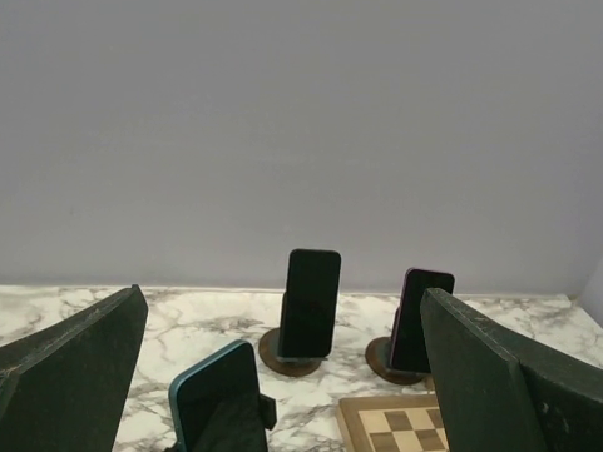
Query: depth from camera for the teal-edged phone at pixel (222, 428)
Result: The teal-edged phone at pixel (222, 428) appears at a camera distance of 326 mm.
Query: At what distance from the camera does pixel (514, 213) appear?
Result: From the lens, pixel (514, 213) is about 864 mm away.
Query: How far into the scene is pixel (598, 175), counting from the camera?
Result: The depth of pixel (598, 175) is 861 mm.
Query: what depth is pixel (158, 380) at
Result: Measured from the camera, pixel (158, 380) is 618 mm away.
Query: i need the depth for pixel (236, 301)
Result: In this image, the depth of pixel (236, 301) is roughly 783 mm.
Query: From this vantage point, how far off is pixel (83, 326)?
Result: The distance between the lens and pixel (83, 326) is 109 mm.
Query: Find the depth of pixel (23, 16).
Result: Pixel (23, 16) appears at a camera distance of 550 mm.
